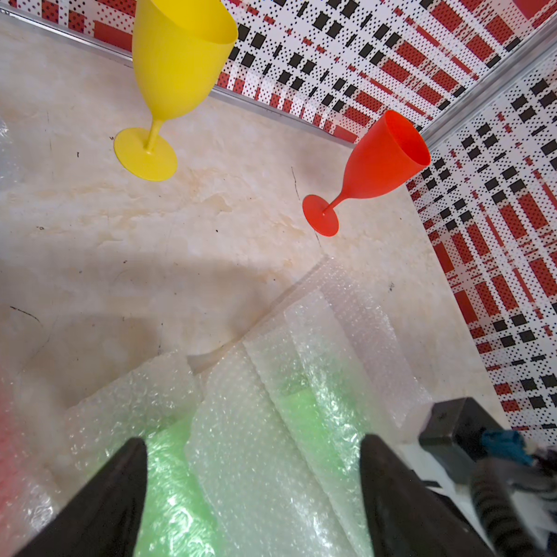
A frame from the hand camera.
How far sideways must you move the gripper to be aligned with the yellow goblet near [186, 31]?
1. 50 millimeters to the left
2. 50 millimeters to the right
1
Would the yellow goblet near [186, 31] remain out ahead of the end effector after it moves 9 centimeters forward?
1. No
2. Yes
2
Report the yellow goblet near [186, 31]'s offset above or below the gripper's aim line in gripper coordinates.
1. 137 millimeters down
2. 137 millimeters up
2
